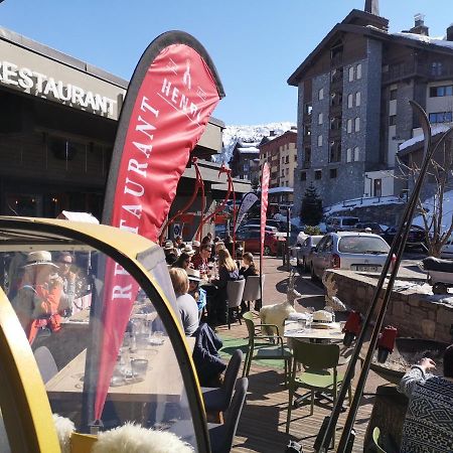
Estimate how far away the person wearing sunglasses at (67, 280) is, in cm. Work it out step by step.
Edge pixels: (65, 251), (69, 316)
Real size ≈ 29.1 cm
Size in pixels = √((69 - 65)² + (316 - 251)²) = 65 px
Focal length ≈ 490 px
Distance from the camera = focal length · real size / size in pixels = 490 · 29.1 / 65 = 219.4 cm
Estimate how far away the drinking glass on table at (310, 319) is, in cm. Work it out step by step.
Edge pixels: (310, 306), (310, 328)
Real size ≈ 28.5 cm
Size in pixels = 328 - 306 = 22 px
Distance from the camera = focal length · real size / size in pixels = 490 · 28.5 / 22 = 634.8 cm
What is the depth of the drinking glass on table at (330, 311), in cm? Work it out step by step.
Edge pixels: (326, 304), (335, 321)
Real size ≈ 26.2 cm
Size in pixels = √((335 - 326)² + (321 - 304)²) = 19 px
Distance from the camera = focal length · real size / size in pixels = 490 · 26.2 / 19 = 675.7 cm
